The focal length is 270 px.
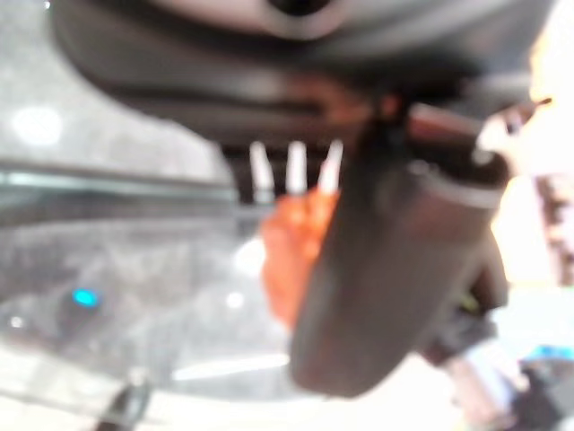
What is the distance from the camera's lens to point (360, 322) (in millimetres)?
71

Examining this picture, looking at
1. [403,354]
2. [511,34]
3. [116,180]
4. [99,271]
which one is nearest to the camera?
[511,34]

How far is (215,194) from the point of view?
31.8cm

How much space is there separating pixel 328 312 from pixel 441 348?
169 millimetres

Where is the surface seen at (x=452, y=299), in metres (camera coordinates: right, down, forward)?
(0.036, 0.017, 0.065)

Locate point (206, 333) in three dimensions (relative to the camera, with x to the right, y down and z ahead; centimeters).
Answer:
(-21.8, 25.1, 63.7)

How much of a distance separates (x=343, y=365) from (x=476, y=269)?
148mm

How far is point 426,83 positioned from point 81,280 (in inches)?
24.81

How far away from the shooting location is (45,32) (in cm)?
48.4

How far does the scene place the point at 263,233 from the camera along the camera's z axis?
0.150 metres

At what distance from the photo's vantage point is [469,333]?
19.6 cm

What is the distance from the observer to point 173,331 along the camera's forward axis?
0.591m

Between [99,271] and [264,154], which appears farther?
[99,271]

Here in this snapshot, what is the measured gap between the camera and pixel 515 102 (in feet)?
0.154

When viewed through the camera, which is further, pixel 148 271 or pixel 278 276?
pixel 148 271

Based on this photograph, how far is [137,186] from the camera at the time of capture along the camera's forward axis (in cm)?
25.8

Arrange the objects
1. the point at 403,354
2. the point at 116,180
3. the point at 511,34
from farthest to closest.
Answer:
the point at 116,180 → the point at 403,354 → the point at 511,34

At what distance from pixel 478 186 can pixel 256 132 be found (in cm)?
4.5

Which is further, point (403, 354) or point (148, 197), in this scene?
point (148, 197)

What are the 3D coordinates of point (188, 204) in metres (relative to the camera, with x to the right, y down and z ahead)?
(-0.121, -0.024, 0.295)

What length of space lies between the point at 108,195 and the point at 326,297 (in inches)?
9.75

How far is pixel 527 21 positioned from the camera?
0.143 ft
